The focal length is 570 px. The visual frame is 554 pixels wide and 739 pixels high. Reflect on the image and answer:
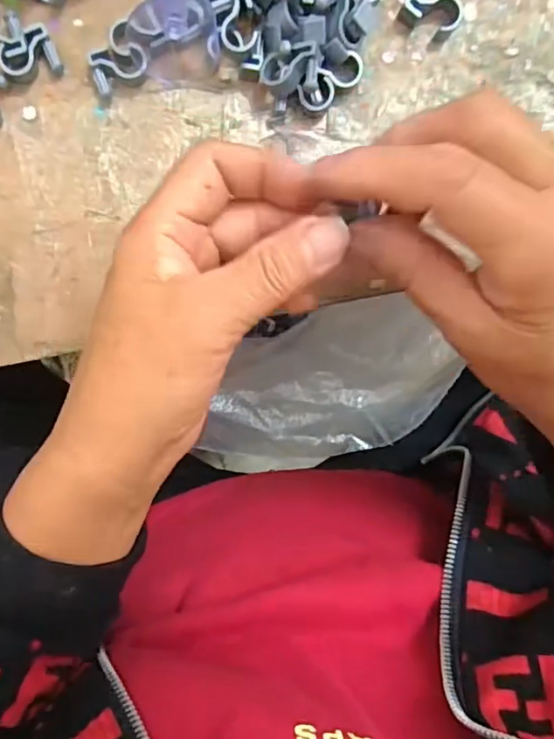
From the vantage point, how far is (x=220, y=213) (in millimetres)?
215

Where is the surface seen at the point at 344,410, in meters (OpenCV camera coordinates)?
(0.049, 0.031, 0.422)

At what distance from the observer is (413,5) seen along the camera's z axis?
25.8cm

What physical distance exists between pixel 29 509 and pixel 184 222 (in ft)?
0.393

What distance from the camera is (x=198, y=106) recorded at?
26.1 centimetres

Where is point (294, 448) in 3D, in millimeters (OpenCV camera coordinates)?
(11, 55, 390)

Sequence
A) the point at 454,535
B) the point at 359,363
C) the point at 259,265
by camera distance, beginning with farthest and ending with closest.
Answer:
the point at 359,363 → the point at 454,535 → the point at 259,265

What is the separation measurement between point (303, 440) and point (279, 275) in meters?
0.215

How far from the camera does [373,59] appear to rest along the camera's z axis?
266 millimetres

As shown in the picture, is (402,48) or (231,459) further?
(231,459)

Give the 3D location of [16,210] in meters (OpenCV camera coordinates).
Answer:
(-0.119, -0.072, 0.254)

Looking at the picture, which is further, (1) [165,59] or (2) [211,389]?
(1) [165,59]

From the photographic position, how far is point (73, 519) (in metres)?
0.201

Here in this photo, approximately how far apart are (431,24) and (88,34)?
0.153 metres

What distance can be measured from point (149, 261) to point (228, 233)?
0.038 m

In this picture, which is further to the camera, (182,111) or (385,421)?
(385,421)

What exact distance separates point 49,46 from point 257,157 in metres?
0.120

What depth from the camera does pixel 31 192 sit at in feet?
0.835

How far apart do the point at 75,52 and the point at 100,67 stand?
1.8 centimetres

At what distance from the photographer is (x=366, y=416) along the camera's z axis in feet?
1.404

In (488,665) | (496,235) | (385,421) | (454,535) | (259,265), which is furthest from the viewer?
(385,421)

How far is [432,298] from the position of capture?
0.656 feet

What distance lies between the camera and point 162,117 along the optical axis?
10.24 inches
